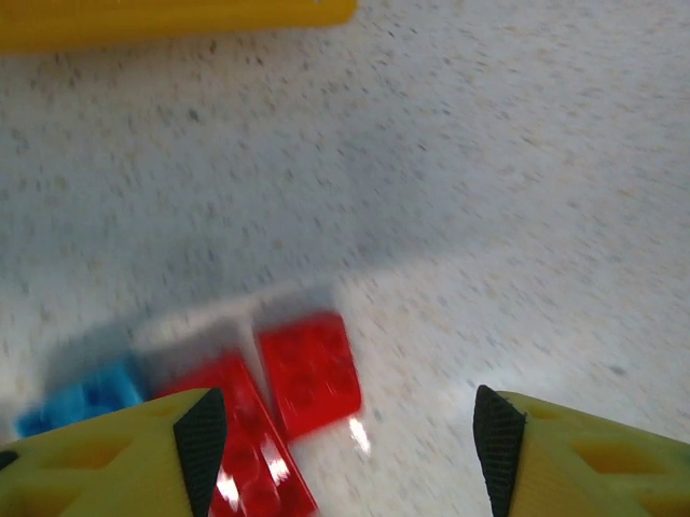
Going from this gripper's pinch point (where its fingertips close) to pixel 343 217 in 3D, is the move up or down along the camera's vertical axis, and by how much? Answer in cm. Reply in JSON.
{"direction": "up", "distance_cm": 5.2}

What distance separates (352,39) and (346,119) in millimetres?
35

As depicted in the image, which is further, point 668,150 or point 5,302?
point 668,150

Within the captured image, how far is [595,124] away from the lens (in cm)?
23.4

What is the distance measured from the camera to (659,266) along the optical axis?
0.824 ft

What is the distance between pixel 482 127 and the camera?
0.205 meters

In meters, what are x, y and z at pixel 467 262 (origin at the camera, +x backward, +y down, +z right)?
(-0.201, 0.002, 0.059)

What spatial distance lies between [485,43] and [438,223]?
9.5cm

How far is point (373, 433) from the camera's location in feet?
0.597

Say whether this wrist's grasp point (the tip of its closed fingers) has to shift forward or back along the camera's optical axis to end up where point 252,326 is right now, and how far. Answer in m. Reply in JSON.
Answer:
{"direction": "forward", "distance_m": 0.071}

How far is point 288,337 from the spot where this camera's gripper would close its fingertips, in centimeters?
6.1

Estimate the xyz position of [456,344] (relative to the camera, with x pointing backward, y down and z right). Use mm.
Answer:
(-198, 41, 53)

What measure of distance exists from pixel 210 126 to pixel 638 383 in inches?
10.57

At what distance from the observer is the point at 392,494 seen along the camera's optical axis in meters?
0.185

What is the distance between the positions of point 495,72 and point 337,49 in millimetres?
84

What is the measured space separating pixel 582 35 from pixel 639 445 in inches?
9.54

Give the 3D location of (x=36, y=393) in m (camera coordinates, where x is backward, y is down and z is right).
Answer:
(-0.138, 0.045, -0.103)

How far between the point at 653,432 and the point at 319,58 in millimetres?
280

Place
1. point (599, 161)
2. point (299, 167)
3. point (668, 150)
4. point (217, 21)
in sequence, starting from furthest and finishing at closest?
1. point (668, 150)
2. point (599, 161)
3. point (299, 167)
4. point (217, 21)

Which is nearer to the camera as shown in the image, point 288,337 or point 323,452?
point 288,337

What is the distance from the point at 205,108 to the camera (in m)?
0.159

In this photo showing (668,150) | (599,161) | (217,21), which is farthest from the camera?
(668,150)

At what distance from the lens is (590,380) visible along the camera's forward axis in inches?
9.02

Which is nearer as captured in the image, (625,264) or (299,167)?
(299,167)

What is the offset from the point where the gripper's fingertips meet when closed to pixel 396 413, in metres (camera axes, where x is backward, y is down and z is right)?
(-0.093, 0.035, 0.022)

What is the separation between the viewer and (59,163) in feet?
0.464

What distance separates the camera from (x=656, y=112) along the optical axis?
25.2 cm
